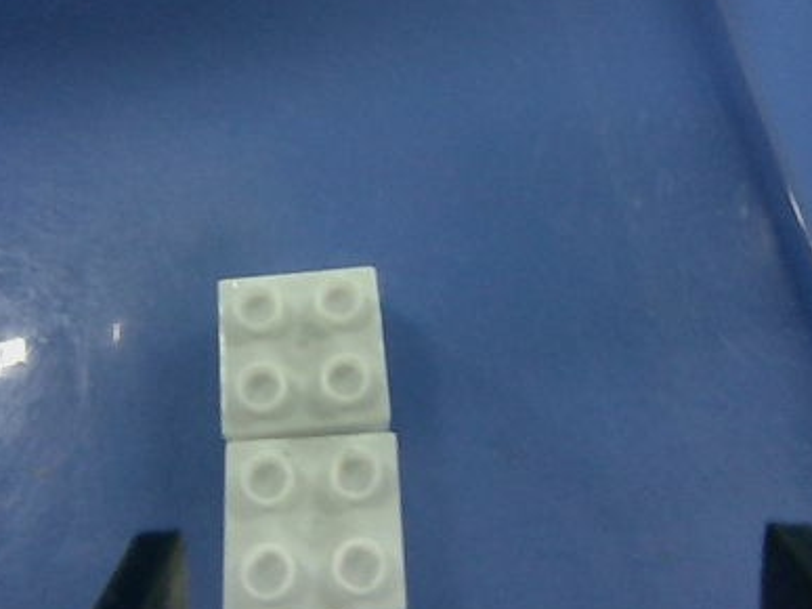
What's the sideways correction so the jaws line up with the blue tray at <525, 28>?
2.1 cm to the right
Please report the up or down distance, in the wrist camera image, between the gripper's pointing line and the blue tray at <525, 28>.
9.5 cm up
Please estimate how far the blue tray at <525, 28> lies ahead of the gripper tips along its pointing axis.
approximately 10.1 cm
